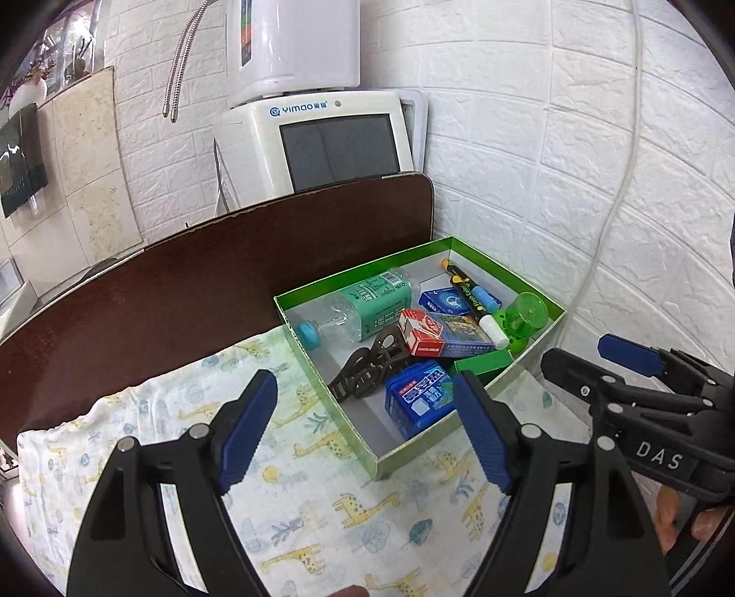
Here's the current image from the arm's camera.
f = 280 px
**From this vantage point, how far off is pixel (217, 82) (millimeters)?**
472

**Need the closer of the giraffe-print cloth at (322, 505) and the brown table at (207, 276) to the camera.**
giraffe-print cloth

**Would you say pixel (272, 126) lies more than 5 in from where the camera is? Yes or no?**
yes

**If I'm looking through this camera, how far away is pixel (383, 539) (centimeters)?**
16.6

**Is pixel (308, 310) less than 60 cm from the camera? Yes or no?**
yes

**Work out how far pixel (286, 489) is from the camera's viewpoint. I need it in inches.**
7.9

